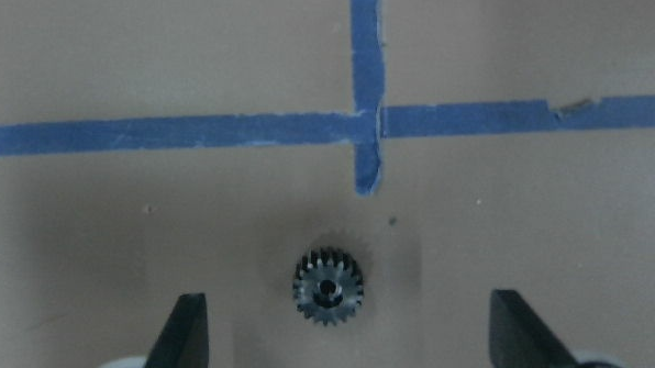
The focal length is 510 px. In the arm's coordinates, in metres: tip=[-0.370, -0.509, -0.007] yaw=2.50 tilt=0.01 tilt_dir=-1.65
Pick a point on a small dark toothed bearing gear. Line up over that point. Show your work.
Small dark toothed bearing gear: at (326, 288)
Spot straight below the gripper: (345, 306)
Gap right in the picture ≈ -0.006 m
Gap up in the picture ≈ 0.007 m
Picture right, in the arm's axes = (cos(yaw), sin(yaw)) = (cos(2.50), sin(2.50)) = (-0.801, 0.598)
Picture up, in the arm's axes = (-sin(yaw), cos(yaw)) = (-0.598, -0.801)
Move = gap right × picture right + gap up × picture up = -0.006 × (-0.801, 0.598) + 0.007 × (-0.598, -0.801) = (0.001, -0.009) m
Target = tip + move = (-0.370, -0.509) + (0.001, -0.009) = (-0.369, -0.518) m
Length of the move = √(0.001² + (-0.009)²) = 0.009 m
Lined up before the move (within 0.02 m)? 0.009 < 0.02, so yes
